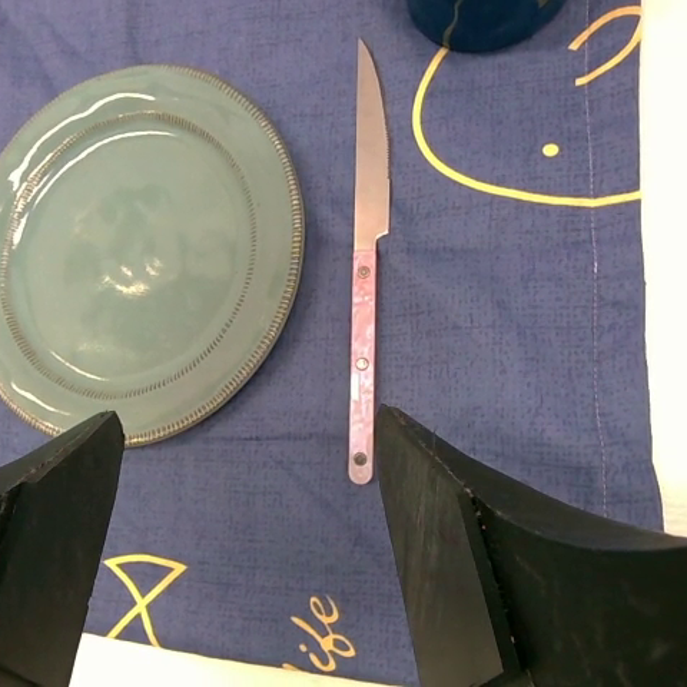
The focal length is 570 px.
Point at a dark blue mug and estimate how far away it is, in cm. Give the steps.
Location: (460, 25)
Opposite edges: (417, 25), (541, 25)
Size in pixels = 541 - 417 = 124 px
Physical size: about 5.9 cm
Depth = focal length * physical size / size in pixels = 570 * 5.9 / 124 = 27.1 cm
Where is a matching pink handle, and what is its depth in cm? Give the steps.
Location: (365, 258)
Opposite edges: (360, 484), (364, 249)
Size in pixels = sqrt((364 - 360)^2 + (484 - 249)^2) = 235 px
Physical size: about 11.5 cm
Depth = focal length * physical size / size in pixels = 570 * 11.5 / 235 = 27.9 cm
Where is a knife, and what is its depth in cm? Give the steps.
Location: (371, 182)
Opposite edges: (365, 483), (375, 69)
Size in pixels = sqrt((375 - 365)^2 + (483 - 69)^2) = 414 px
Physical size: about 21.2 cm
Depth = focal length * physical size / size in pixels = 570 * 21.2 / 414 = 29.2 cm
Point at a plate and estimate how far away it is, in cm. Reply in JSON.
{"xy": [132, 251], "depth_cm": 32.5}
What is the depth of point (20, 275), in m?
0.346
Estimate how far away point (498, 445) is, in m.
0.256
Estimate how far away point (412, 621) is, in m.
0.113
